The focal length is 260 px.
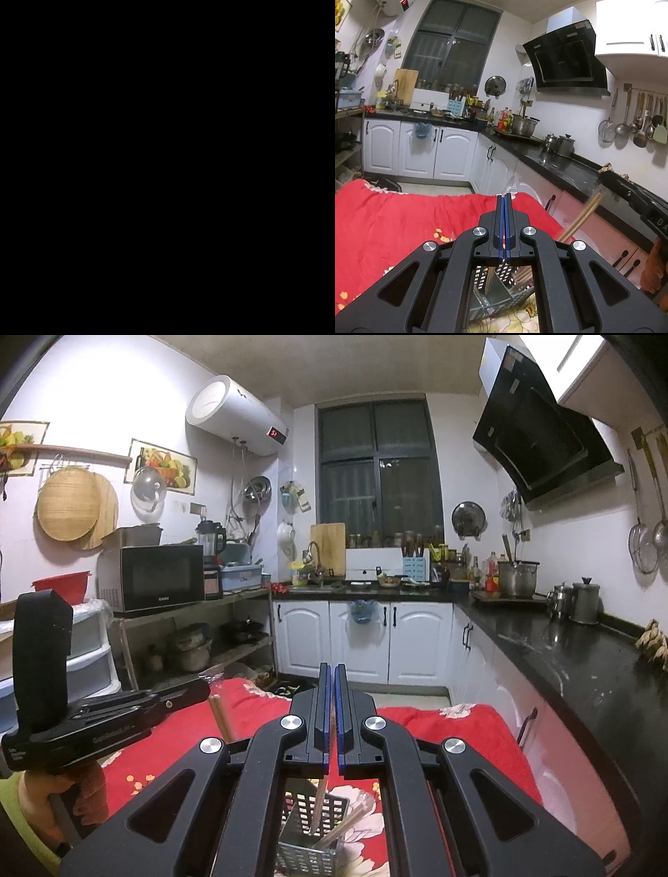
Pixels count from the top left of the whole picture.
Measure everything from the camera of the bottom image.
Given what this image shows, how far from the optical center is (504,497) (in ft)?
5.14

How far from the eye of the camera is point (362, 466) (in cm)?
219.4

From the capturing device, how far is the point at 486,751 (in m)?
0.37

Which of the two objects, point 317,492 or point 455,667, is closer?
point 455,667

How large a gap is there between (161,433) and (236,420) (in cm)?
52.4

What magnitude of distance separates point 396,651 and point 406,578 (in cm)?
64.0

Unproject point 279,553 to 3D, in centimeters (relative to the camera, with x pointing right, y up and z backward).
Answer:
(-44.5, 47.2, -214.2)

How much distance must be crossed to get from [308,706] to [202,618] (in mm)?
1792

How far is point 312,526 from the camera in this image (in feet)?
7.33

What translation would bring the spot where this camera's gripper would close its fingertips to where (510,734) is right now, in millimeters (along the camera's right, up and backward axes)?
(370, -227, -260)

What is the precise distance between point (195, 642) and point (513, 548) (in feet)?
7.16

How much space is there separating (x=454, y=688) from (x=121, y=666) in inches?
70.64

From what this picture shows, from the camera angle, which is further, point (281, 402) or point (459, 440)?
point (281, 402)

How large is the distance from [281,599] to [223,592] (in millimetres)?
510

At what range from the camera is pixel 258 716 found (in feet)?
1.89

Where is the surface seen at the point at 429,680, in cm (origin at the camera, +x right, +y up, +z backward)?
(67.5, -49.3, -162.4)

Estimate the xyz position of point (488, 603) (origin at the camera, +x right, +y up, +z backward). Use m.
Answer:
(0.722, 0.023, -1.024)

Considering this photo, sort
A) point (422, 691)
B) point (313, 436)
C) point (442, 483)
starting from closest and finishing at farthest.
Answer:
point (422, 691) → point (442, 483) → point (313, 436)

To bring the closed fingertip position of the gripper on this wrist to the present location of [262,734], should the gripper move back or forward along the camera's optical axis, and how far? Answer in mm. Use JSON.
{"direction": "back", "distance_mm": 58}

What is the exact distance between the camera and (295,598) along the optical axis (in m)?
1.81

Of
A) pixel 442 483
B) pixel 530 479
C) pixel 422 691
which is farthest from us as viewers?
pixel 442 483

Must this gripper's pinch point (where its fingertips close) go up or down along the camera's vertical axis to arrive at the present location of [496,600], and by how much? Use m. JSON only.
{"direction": "up", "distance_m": 0.074}

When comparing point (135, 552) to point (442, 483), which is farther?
point (442, 483)

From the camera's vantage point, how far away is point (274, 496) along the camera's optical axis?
2.01 m

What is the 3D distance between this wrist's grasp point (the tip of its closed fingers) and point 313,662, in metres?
1.78

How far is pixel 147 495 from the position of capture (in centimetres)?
104.9

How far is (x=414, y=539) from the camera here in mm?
2043
